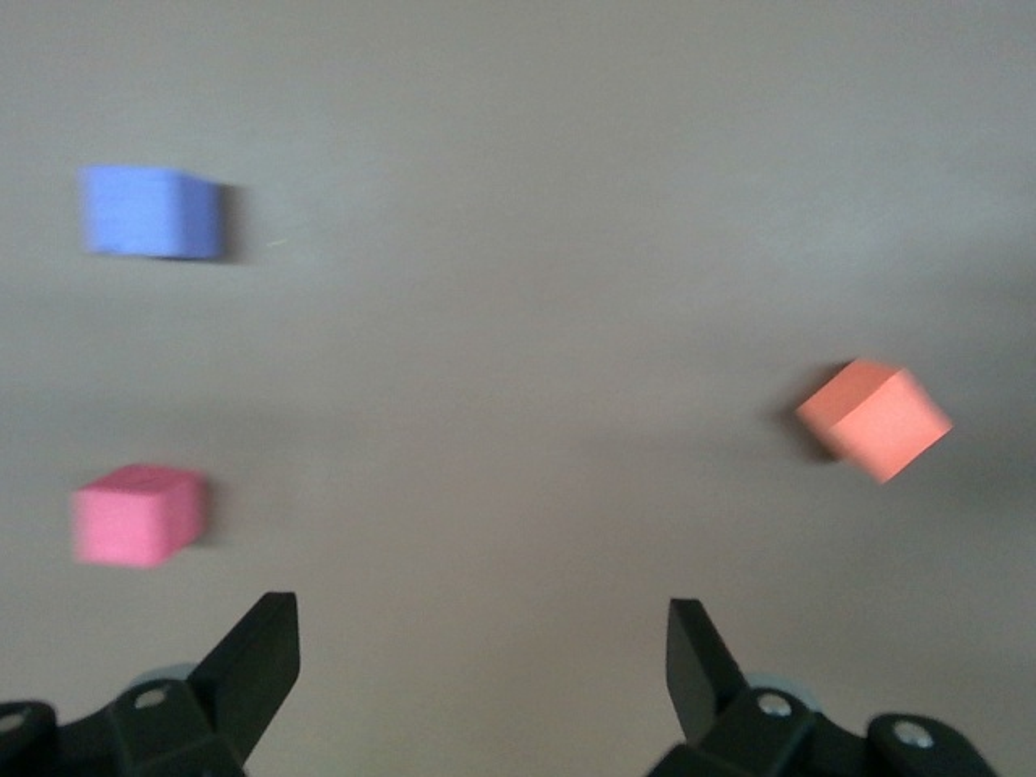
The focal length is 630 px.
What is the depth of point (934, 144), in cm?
47.3
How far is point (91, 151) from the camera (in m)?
0.476
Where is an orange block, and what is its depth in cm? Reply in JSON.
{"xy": [874, 418], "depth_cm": 45.7}
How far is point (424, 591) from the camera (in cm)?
54.9
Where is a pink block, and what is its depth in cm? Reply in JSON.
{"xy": [138, 517], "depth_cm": 47.3}
